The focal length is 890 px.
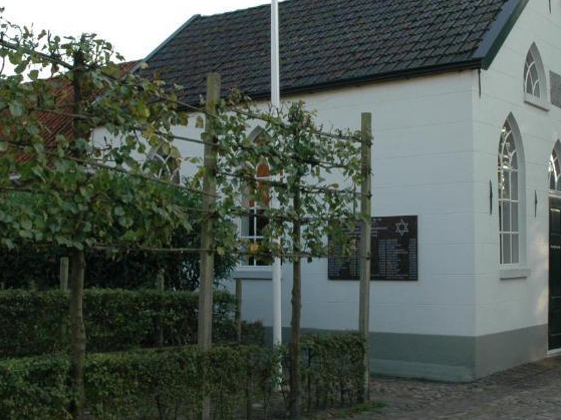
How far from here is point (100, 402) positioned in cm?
710

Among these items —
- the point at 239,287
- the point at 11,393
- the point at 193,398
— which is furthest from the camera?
the point at 239,287

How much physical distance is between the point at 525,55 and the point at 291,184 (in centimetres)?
681

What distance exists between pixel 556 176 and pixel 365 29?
4427mm

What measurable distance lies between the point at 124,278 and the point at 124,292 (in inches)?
76.2

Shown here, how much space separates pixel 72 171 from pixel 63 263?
4164mm

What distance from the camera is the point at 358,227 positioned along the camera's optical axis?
11.6 meters

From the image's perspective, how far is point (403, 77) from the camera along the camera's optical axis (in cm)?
1323

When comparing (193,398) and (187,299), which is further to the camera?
(187,299)

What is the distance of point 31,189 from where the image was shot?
6409 millimetres

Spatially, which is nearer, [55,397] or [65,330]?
[55,397]

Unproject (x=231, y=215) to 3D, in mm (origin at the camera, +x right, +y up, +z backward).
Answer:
(-474, -48, -8648)

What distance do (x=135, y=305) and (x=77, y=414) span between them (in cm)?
402

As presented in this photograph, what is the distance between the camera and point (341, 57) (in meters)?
14.6

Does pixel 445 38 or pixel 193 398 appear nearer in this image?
pixel 193 398

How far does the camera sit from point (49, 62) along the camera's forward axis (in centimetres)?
667

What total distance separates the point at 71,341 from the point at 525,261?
9.10 metres

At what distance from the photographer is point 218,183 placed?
859cm

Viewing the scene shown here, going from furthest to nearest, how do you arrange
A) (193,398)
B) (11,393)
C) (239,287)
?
(239,287) → (193,398) → (11,393)

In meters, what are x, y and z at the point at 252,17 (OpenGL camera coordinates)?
(-0.56, 3.89, -18.01)

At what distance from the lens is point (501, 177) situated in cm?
1384

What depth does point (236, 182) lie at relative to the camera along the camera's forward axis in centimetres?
886

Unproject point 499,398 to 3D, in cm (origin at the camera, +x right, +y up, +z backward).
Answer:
(269, -232, -1095)
